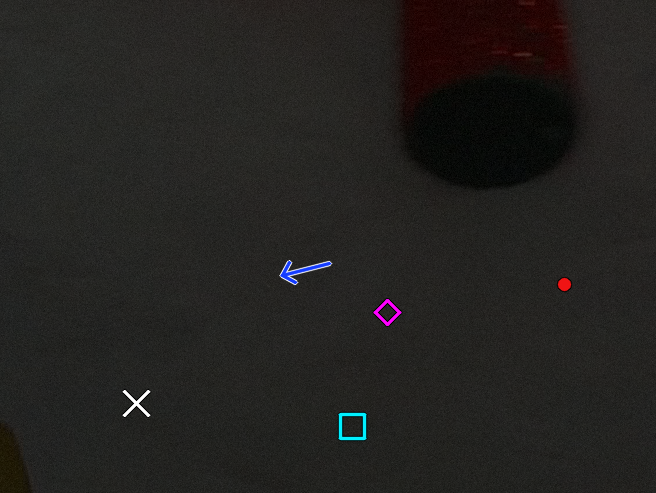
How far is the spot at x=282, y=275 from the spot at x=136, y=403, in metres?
0.039

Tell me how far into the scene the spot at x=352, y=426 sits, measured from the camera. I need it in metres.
0.183

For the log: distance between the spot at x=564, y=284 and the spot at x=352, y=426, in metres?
0.051

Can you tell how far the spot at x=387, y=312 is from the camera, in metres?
0.196

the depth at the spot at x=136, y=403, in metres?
0.199

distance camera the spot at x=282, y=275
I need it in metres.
0.208

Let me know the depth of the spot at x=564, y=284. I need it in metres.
0.188

